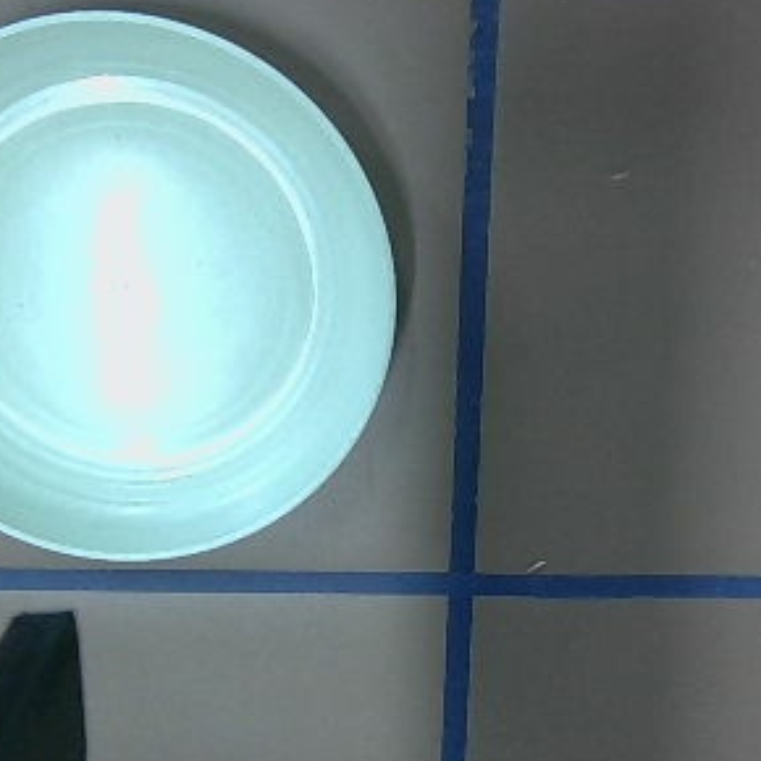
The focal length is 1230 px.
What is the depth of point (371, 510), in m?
0.48
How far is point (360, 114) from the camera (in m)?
0.44
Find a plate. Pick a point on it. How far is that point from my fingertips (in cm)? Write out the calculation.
Where the fingertips would meet: at (448, 632), depth ~ 15.9 cm
Plate: at (114, 279), depth ~ 44.8 cm
Forward = object depth - fingertip depth = 44.8 - 15.9 = 28.9 cm
Right of the fingertips ~ -10.1 cm
Down from the fingertips ~ -5.9 cm
Distance = sqrt(forward**2 + right**2 + down**2) = sqrt(28.9**2 + (-10.1)**2 + (-5.9)**2) = 31.2 cm
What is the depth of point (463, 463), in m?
0.47
